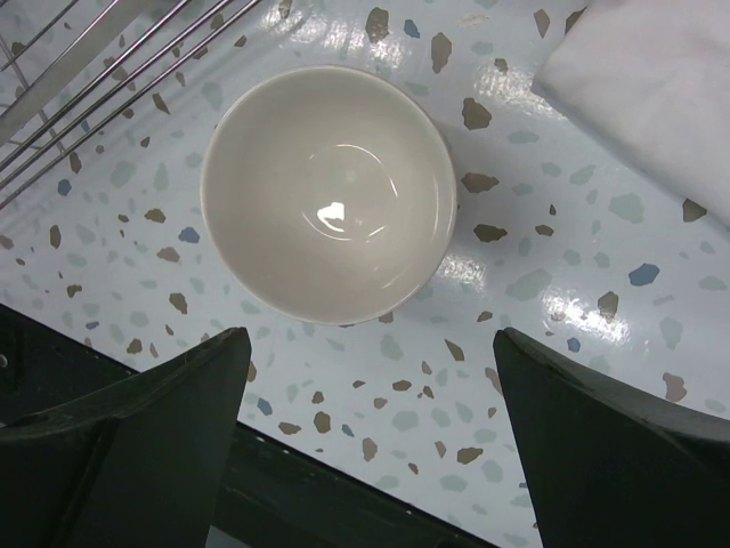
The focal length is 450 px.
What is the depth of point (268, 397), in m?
0.354
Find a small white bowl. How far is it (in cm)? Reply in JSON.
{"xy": [327, 187], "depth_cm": 25.7}
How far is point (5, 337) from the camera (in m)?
0.414
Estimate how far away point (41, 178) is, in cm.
36.3
